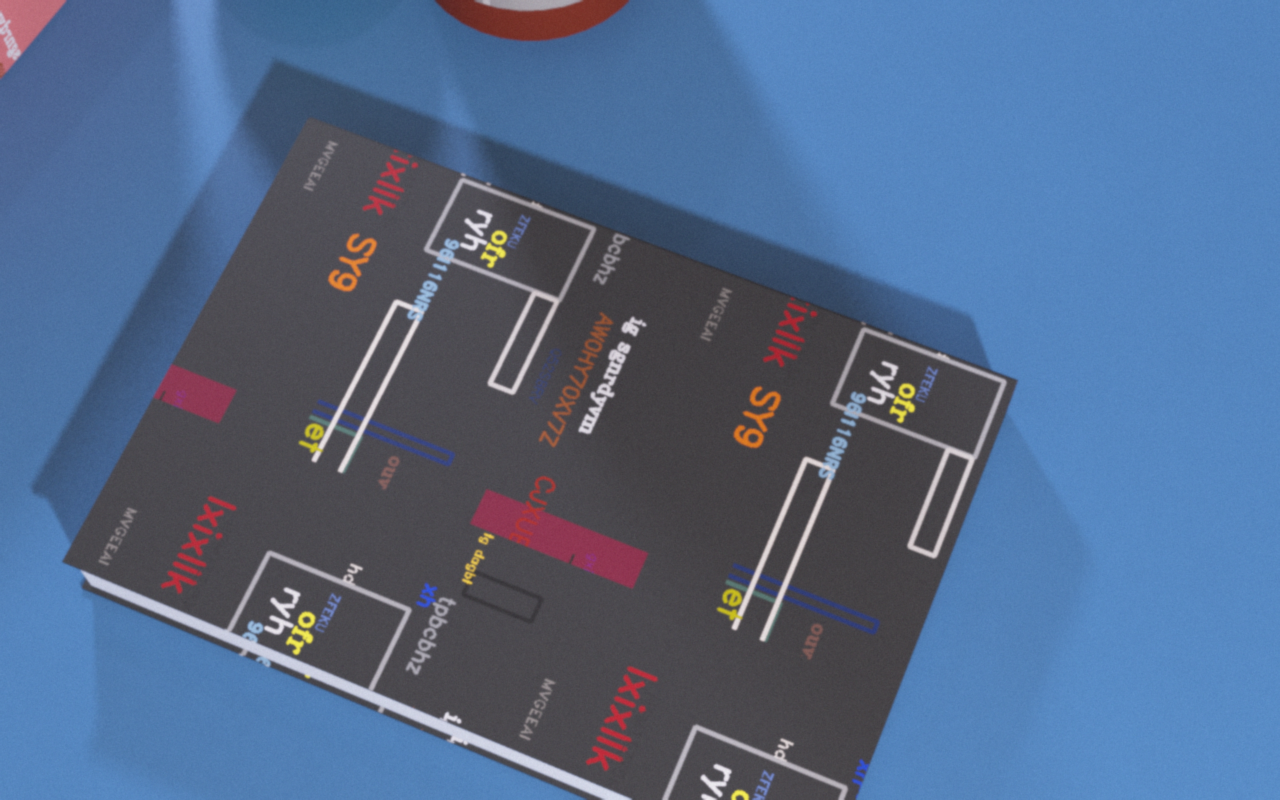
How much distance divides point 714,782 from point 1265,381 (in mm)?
179

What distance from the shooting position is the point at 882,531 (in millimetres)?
526

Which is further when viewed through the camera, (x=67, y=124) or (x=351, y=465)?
(x=67, y=124)

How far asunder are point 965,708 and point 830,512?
5.7 centimetres

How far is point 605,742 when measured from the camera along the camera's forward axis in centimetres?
50.7

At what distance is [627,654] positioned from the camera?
51.5 centimetres

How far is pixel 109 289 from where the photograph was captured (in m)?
0.58

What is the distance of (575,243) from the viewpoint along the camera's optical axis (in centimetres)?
55.8

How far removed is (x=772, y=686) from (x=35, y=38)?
0.27 metres

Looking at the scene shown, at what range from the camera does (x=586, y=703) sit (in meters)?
0.51

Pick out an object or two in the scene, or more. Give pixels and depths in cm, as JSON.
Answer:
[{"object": "book", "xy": [546, 487], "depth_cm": 53.2}]

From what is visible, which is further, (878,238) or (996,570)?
(878,238)

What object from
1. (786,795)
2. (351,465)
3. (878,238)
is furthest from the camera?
(878,238)

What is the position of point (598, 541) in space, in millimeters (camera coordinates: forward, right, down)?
(526, -10, 33)

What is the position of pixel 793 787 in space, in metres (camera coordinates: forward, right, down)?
(0.502, 0.035, 0.087)

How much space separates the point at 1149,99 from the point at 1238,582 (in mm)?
137

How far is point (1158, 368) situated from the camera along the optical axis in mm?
565

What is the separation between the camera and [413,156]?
569 mm
